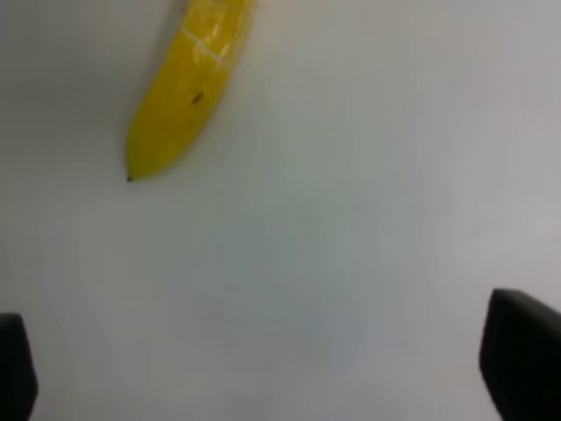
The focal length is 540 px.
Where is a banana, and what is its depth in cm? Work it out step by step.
Pixel: (181, 100)
Edges: (158, 74), (217, 102)
Apparent span = sqrt((217 - 158)**2 + (102 - 74)**2) = 65 px
Actual span ~ 3.2 cm
Distance = focal length * actual span / apparent span = 540 * 3.2 / 65 = 26.6 cm
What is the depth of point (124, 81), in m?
0.297
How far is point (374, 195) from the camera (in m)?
0.306
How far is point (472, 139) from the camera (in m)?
0.300
